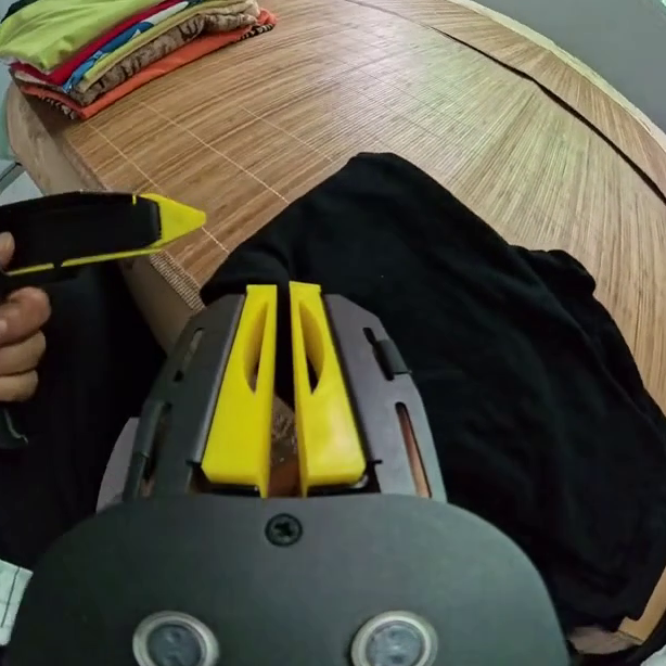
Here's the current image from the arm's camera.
Input: what's the real distance the point at (483, 280) to the point at (227, 127)
I need it in cm. Answer in a sentence.
Output: They're about 29.8 centimetres apart.
Input: Which of the two, the point at (280, 65) or the point at (129, 115), is further from the camera? Answer in a sentence.
Output: It's the point at (280, 65).
Input: What's the depth to the point at (227, 127) in cm? Answer in a sentence.
Output: It's roughly 26.7 centimetres from the lens.
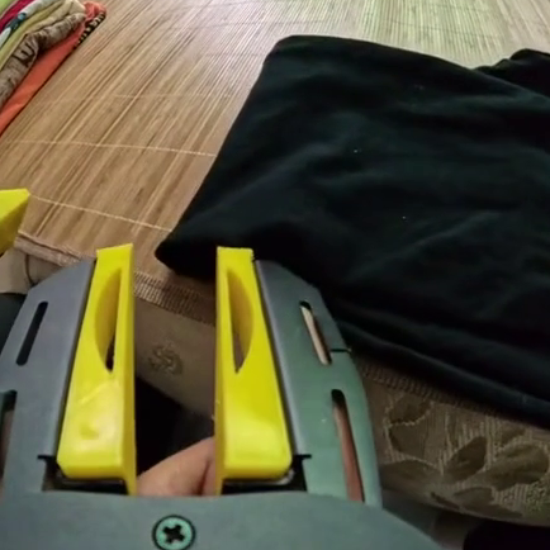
Input: what's the real distance the point at (434, 70) to the point at (161, 314)
I need it in cm. Answer in a sentence.
Output: They're about 23.9 centimetres apart.
Input: Which of the two, the point at (161, 314) or the point at (212, 12), is further from the camera? Answer in a sentence.
Output: It's the point at (212, 12).
Input: What's the depth to the point at (309, 65) in cm? Answer in a sentence.
Output: It's roughly 22.4 centimetres from the lens.
